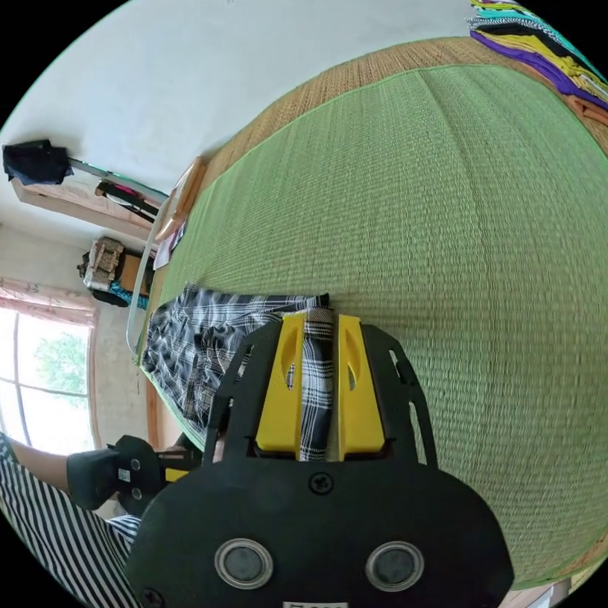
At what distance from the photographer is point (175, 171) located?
1.095 meters

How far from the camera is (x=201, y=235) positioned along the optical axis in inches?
26.84

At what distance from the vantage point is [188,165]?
104.7 cm

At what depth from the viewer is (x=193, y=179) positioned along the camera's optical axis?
92.4 cm

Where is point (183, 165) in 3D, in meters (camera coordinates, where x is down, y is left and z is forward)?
(-0.858, 0.751, 1.051)

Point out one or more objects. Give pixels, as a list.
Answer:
- green mat (446, 257)

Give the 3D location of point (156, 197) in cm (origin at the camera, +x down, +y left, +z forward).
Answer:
(-82.1, 112.4, 130.2)

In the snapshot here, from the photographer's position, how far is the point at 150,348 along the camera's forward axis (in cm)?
72.7

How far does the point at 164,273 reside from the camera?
0.974 m

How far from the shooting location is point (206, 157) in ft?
3.277

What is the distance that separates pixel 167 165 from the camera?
1.023 meters
